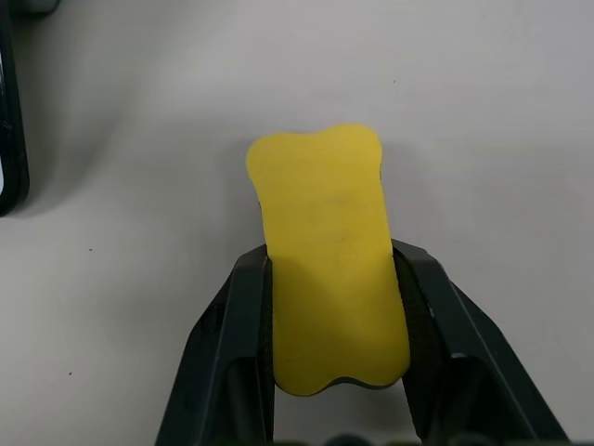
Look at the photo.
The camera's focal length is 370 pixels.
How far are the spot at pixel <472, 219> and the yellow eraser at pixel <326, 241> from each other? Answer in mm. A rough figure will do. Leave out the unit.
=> 51
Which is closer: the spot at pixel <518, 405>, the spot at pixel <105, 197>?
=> spot at pixel <518, 405>
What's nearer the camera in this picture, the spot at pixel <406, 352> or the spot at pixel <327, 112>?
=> spot at pixel <406, 352>
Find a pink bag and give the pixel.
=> No pink bag in this image
